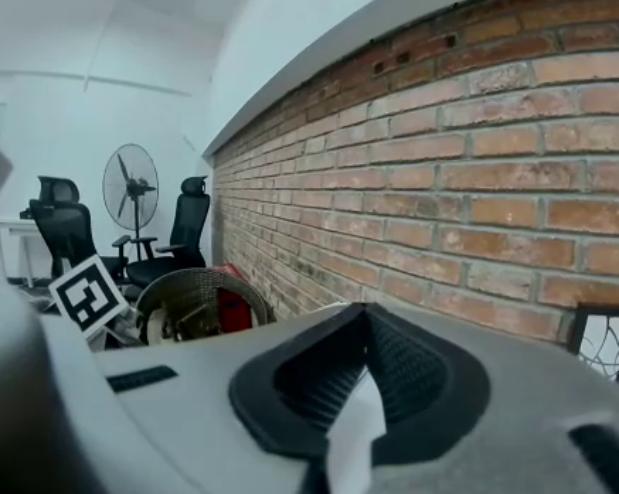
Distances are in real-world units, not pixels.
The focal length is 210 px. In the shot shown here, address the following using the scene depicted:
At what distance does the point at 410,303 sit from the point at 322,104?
63.2cm

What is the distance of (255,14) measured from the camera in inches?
33.17

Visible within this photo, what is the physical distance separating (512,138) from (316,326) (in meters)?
0.37

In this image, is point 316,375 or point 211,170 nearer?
point 316,375

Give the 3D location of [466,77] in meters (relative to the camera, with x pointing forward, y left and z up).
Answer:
(0.233, -0.268, 0.298)

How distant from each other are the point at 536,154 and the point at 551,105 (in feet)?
0.28

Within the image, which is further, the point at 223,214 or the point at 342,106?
the point at 223,214

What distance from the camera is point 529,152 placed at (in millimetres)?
186

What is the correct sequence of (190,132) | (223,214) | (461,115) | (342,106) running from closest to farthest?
(461,115) < (342,106) < (223,214) < (190,132)

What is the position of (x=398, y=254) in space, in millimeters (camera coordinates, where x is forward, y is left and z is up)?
(426, -185, -20)

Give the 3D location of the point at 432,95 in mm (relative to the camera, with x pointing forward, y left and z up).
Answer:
(297, -228, 291)

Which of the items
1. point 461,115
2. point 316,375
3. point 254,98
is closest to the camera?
point 316,375

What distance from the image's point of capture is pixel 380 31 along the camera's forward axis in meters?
0.31

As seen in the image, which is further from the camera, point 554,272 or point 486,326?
point 486,326

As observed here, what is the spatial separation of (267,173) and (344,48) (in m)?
0.67

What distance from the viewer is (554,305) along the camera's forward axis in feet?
0.62

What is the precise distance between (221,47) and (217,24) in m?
0.49

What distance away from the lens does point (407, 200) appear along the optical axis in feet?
1.28

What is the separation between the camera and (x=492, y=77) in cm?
19.6

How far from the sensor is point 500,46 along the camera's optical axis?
0.16 meters

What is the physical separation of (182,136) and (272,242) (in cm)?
212.3

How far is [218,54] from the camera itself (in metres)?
1.92

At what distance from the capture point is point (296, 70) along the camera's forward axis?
53.2cm
